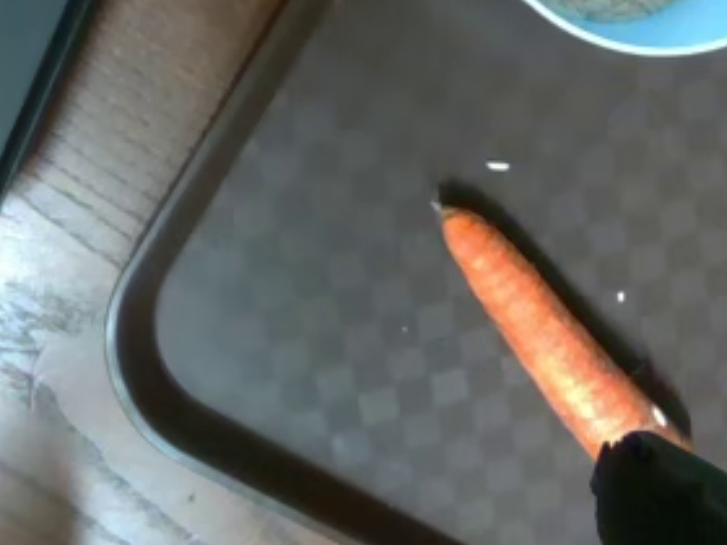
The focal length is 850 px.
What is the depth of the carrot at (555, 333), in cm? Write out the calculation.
True span ≈ 2.1 cm
Opposite edges: (522, 363), (573, 318)
Span in the image = sqrt((573 - 522)^2 + (363 - 318)^2) = 68 px
Depth = focal length * true span / span in the image = 850 * 2.1 / 68 = 26.2 cm
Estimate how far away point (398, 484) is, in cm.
29.1
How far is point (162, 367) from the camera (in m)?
0.278
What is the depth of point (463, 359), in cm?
28.4
